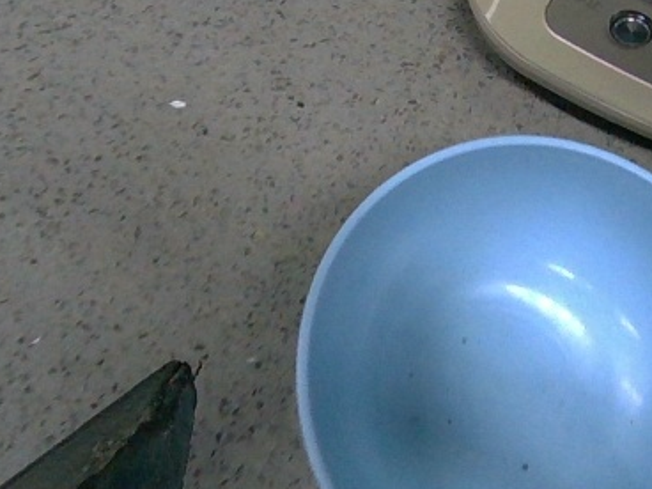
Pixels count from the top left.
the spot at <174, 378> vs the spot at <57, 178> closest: The spot at <174, 378>
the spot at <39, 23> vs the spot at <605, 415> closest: The spot at <605, 415>
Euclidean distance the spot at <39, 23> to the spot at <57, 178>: 2.4 in
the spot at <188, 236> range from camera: 9.4 in
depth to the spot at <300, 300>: 9.2 in
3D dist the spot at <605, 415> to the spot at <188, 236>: 5.9 in
